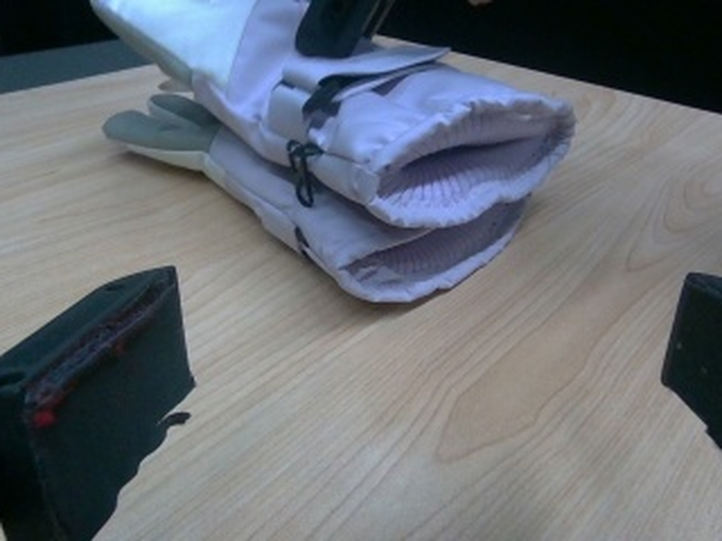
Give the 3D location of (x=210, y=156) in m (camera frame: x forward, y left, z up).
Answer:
(0.262, 0.079, 0.060)

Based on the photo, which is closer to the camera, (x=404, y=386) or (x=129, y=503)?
(x=129, y=503)

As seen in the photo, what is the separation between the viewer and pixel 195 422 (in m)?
0.154

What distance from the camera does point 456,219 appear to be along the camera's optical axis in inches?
7.30

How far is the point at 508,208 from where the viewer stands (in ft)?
0.744

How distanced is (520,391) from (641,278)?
0.090m

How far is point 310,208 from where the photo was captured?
200 mm

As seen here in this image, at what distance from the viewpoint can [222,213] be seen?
0.839 feet

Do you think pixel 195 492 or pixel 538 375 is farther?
pixel 538 375

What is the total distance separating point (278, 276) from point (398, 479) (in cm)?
10.5

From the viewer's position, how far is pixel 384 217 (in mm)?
166

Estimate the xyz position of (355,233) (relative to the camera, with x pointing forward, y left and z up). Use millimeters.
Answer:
(183, 2, 14)

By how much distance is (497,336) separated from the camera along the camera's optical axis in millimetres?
180

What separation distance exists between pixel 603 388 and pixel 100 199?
0.259 meters

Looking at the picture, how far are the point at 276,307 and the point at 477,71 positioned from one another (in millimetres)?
359

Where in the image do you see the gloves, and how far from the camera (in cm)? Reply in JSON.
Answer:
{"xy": [443, 170], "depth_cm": 18.5}

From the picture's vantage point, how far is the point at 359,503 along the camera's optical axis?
131 mm

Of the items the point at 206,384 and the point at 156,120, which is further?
the point at 156,120
